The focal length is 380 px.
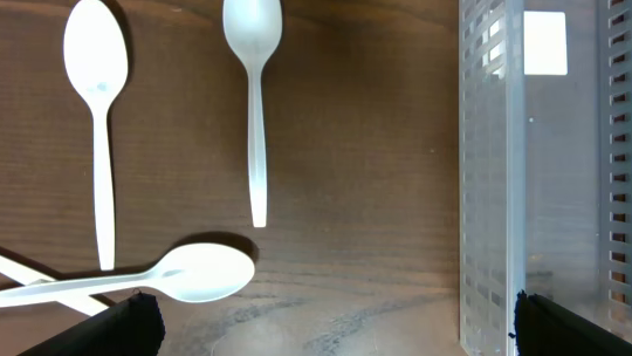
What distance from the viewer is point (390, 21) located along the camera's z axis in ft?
0.851

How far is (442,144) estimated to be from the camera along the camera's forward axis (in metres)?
0.259

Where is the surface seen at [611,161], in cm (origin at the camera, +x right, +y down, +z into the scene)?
(20.7, -1.2, 25.4)

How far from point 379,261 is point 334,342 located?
0.062m

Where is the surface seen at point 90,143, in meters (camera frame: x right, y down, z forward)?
(-0.144, -0.022, 0.249)

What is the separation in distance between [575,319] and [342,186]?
18.8 cm

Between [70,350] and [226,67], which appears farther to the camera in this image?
[226,67]

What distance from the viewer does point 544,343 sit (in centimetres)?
7.8

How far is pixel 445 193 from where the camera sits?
25.9 centimetres

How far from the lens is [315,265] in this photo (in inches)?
10.01

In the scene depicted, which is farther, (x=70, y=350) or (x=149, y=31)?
(x=149, y=31)

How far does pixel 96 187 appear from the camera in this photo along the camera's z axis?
0.816ft

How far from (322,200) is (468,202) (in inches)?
3.77

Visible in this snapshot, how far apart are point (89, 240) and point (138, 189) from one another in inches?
1.77

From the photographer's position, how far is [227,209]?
0.828 ft

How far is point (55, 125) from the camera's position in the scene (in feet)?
0.816

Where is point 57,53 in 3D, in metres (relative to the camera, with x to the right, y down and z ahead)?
(-0.165, -0.080, 0.250)

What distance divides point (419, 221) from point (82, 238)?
0.220 m

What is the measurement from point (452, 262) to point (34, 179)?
27.9cm

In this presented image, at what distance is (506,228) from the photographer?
0.587ft
